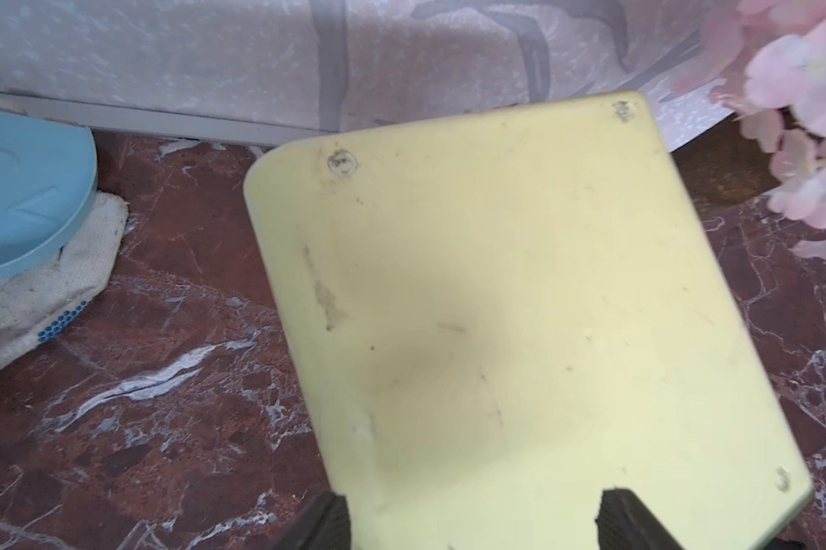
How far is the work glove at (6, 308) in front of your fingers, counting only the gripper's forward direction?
17 cm
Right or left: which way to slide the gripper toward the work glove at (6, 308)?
left
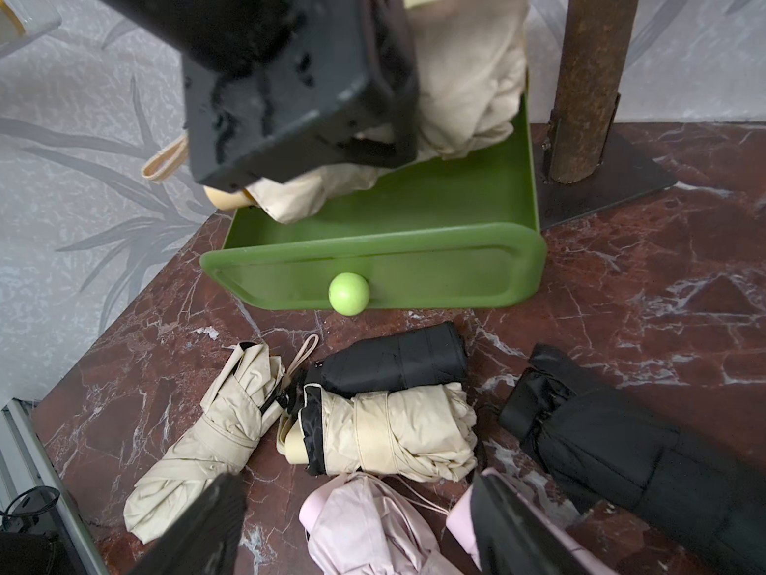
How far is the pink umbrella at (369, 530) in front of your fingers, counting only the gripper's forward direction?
7 cm
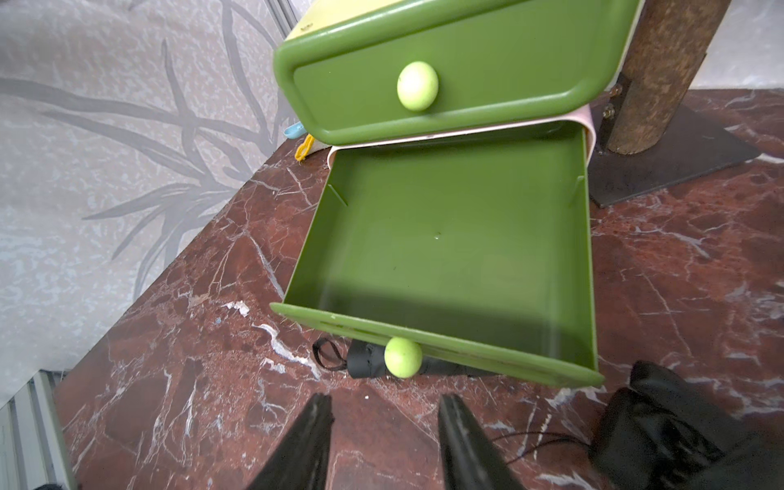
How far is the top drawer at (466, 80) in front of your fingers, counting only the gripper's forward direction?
12 cm
